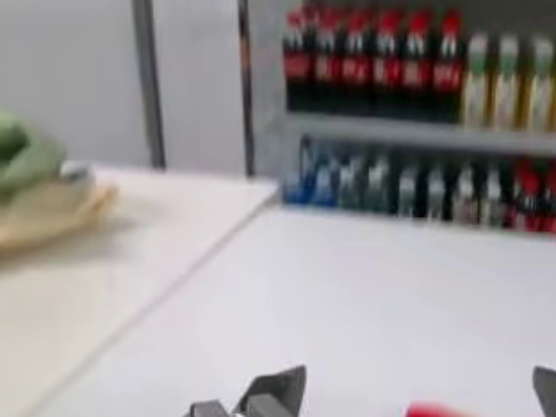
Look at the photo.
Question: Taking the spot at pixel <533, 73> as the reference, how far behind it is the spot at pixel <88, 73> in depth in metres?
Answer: About 1.03 m

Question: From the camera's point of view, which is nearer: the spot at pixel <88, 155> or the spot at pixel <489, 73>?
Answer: The spot at pixel <489, 73>

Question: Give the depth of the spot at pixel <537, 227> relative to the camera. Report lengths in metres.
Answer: About 1.33 m

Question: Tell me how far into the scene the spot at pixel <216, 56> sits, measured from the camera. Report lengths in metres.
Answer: About 2.16 m

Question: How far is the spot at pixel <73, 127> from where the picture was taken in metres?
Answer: About 2.38 m

